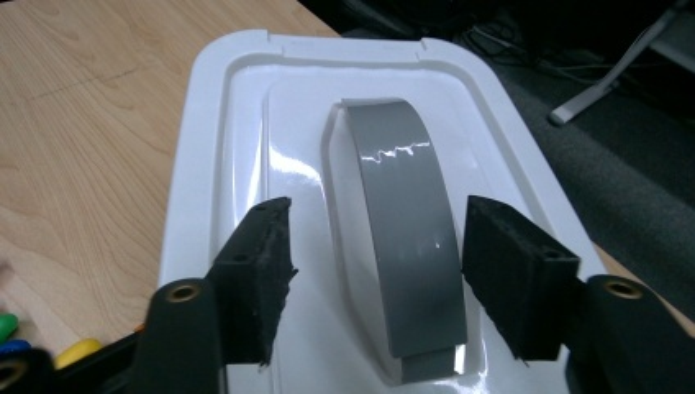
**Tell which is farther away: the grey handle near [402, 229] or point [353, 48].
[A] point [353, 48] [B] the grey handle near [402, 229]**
A

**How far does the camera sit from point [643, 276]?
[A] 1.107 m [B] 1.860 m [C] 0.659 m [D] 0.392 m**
A

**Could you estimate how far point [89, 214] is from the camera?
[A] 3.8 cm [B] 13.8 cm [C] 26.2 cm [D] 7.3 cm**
C

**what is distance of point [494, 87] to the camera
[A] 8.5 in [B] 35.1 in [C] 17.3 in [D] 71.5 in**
A

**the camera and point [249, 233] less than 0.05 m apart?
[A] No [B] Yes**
A

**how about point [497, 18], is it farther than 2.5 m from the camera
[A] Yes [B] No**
B

